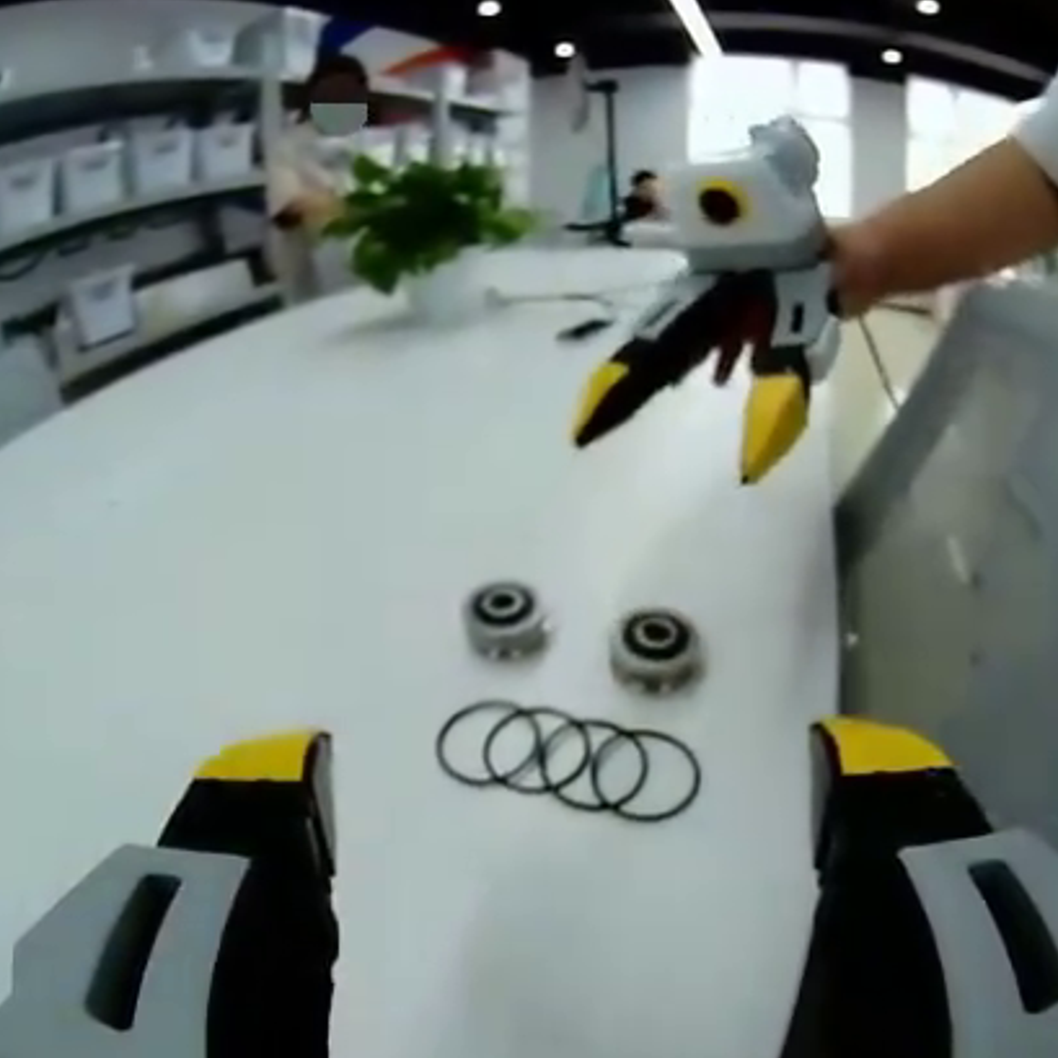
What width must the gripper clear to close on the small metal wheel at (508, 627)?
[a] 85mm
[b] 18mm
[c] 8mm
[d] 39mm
d
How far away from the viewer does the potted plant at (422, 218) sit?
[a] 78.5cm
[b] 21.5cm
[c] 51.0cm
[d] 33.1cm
a
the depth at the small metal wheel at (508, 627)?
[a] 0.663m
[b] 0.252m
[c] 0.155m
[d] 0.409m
b
